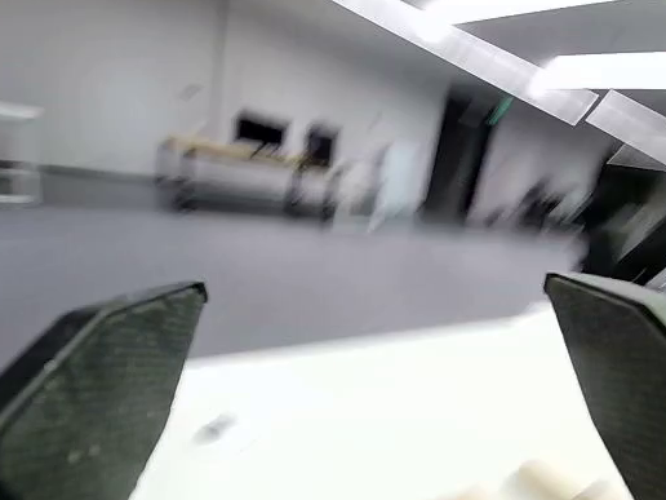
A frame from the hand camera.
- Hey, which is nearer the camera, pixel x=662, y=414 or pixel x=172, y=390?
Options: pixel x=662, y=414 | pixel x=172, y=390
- pixel x=662, y=414
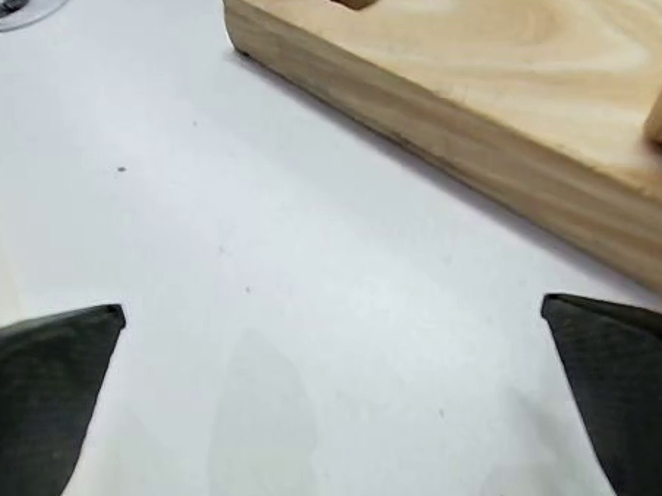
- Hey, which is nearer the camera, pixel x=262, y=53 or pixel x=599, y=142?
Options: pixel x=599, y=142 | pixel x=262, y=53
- pixel x=599, y=142
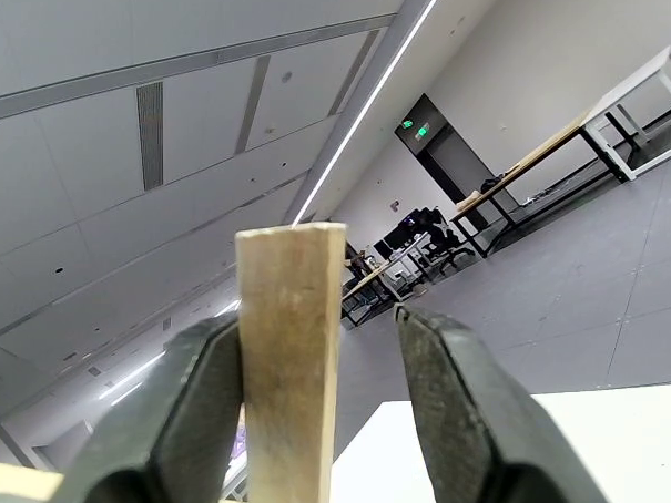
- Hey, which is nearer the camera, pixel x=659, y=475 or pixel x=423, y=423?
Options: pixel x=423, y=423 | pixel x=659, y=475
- pixel x=423, y=423
